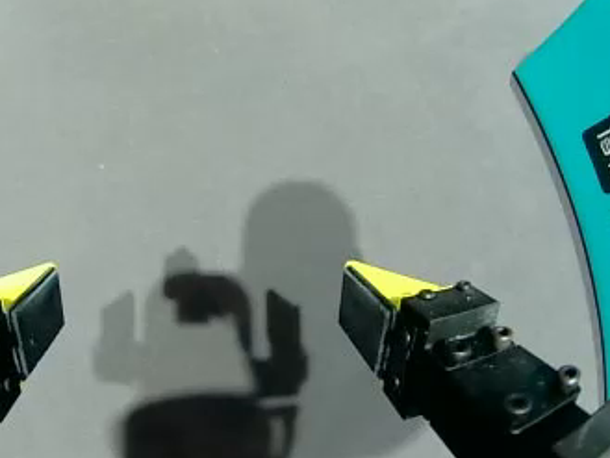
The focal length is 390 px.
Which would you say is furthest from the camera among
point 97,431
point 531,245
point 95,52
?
point 531,245

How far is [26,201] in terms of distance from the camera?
232 millimetres

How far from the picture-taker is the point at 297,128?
0.271 meters

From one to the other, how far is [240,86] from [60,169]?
0.146 meters

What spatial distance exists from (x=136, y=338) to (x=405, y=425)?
0.202m

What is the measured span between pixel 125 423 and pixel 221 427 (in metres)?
0.065

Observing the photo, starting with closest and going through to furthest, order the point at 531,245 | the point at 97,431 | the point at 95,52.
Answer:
1. the point at 97,431
2. the point at 95,52
3. the point at 531,245

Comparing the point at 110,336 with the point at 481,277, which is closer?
the point at 110,336

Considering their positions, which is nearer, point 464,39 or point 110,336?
point 110,336

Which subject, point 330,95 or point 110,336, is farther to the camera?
point 330,95

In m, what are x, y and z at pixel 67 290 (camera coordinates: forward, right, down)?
(0.232, -0.156, 0.050)

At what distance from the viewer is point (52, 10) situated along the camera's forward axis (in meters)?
0.246

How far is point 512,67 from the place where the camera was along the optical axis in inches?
12.30

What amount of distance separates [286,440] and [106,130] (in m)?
0.257

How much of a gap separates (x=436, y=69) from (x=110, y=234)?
282 millimetres

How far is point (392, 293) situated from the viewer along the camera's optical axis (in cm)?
10.1

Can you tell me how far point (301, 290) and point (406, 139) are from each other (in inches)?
5.20

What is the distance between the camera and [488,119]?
0.300 meters

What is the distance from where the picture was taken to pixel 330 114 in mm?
276

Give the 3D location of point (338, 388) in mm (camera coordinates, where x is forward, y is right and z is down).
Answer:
(258, 28, 111)

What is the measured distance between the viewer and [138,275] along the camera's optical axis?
0.243m

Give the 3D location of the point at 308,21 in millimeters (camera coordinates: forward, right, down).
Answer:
(282, 9, -162)

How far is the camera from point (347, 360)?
0.261m
